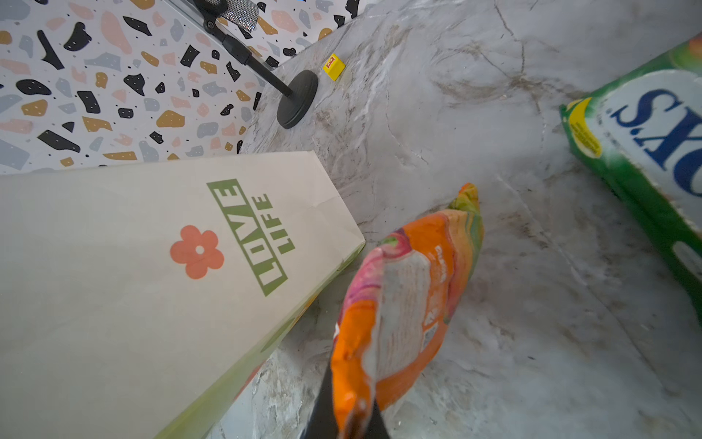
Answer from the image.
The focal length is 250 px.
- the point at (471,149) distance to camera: 0.211 metres
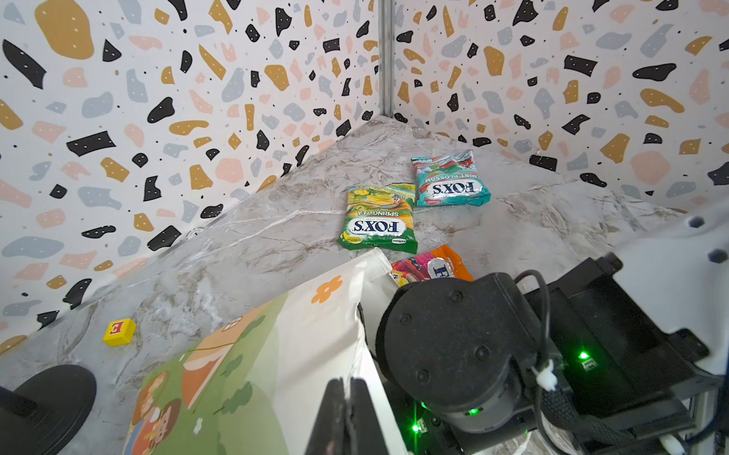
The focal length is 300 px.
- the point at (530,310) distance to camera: 0.133 metres
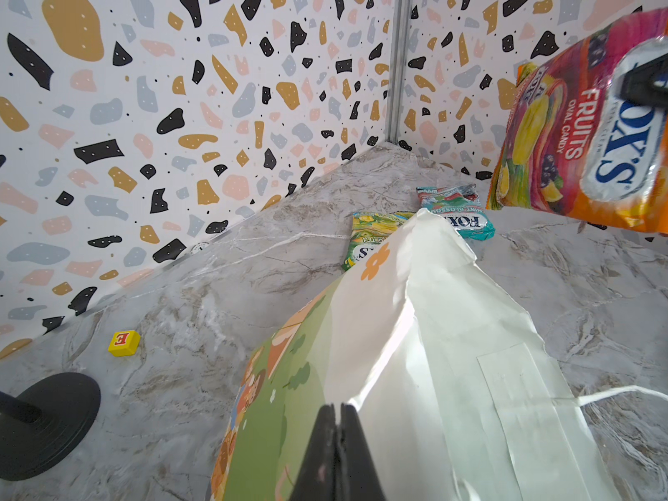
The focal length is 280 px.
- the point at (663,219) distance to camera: 0.166 metres
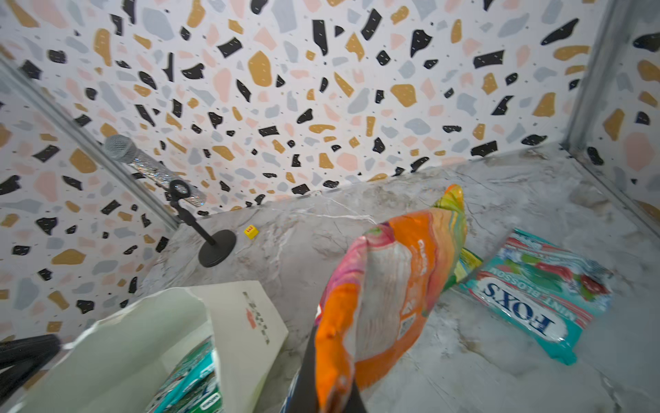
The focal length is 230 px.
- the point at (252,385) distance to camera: 0.230 metres
